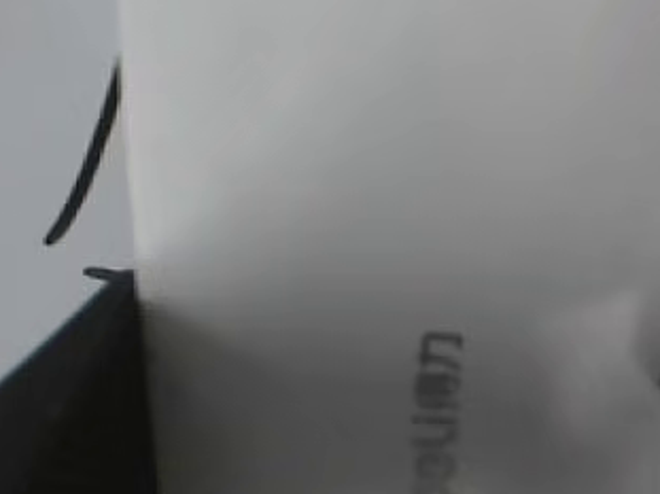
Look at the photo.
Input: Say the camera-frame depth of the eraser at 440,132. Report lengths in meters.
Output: 0.097 meters
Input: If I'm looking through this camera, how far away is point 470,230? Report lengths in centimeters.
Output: 10.1 centimeters
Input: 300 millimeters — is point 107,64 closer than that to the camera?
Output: yes
